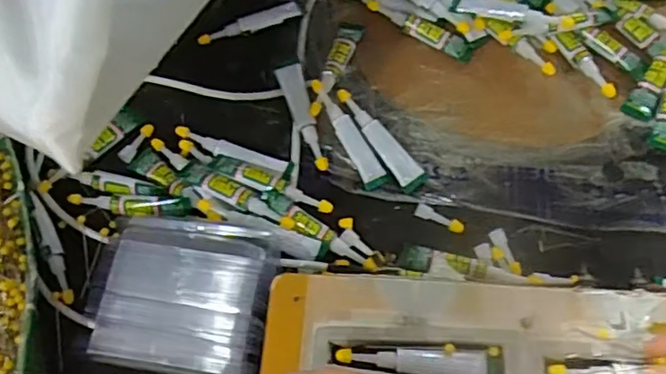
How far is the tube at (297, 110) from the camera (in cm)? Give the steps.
Edges: (292, 63), (321, 170)
Real size ≈ 7.7 cm
Size in pixels = √((321 - 292)² + (170 - 63)²) = 111 px
Focal length ≈ 620 px
Distance from the camera = focal length × real size / size in pixels = 620 × 7.7 / 111 = 43.0 cm
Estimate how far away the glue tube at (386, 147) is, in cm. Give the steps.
Edges: (343, 89), (416, 189)
Real size ≈ 8.3 cm
Size in pixels = √((416 - 343)² + (189 - 89)²) = 124 px
Distance from the camera = focal length × real size / size in pixels = 620 × 8.3 / 124 = 41.5 cm
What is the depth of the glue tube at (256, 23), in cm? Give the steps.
Edges: (197, 41), (300, 7)
Real size ≈ 8.2 cm
Size in pixels = √((300 - 197)² + (41 - 7)²) = 108 px
Distance from the camera = focal length × real size / size in pixels = 620 × 8.2 / 108 = 47.1 cm
